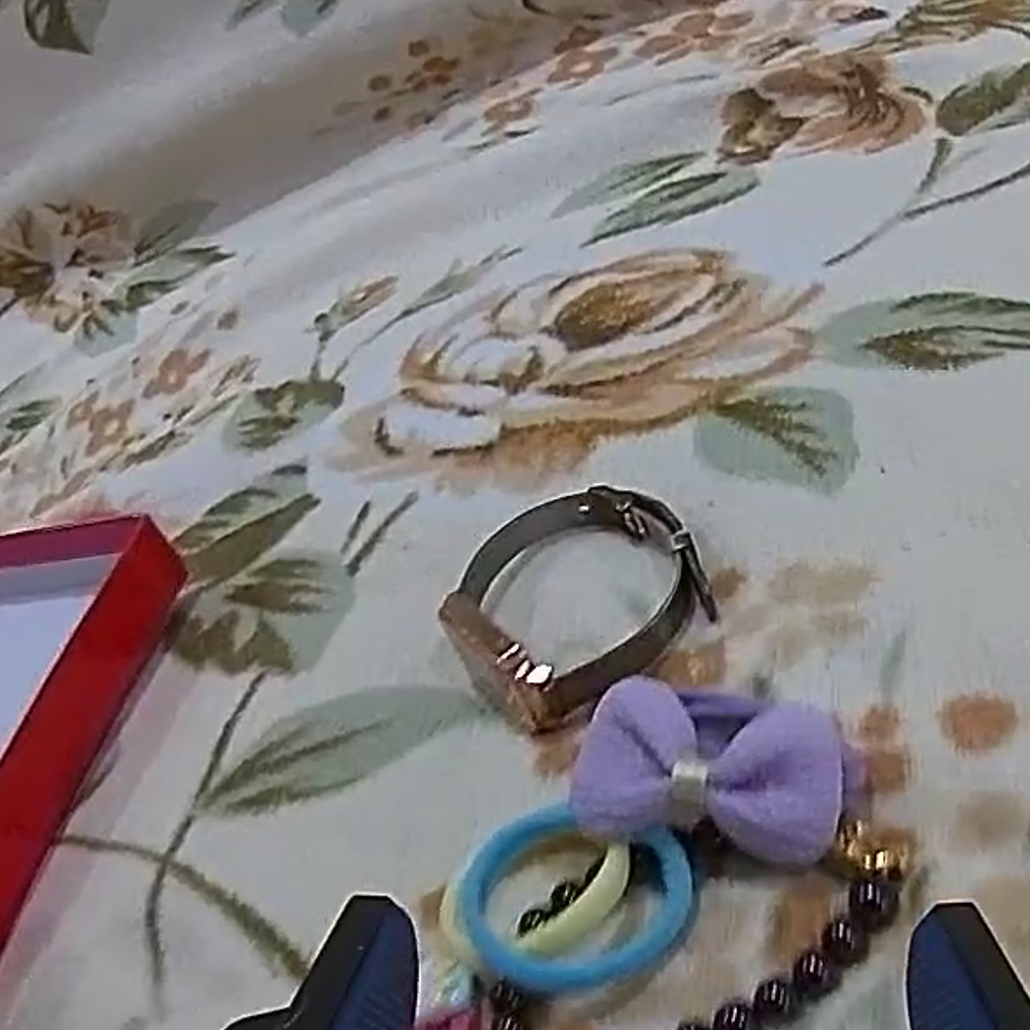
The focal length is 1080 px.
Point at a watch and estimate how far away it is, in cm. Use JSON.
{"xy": [540, 692], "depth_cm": 22.9}
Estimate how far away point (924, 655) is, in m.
0.207
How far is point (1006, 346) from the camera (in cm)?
25.9
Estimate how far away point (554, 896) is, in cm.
19.9
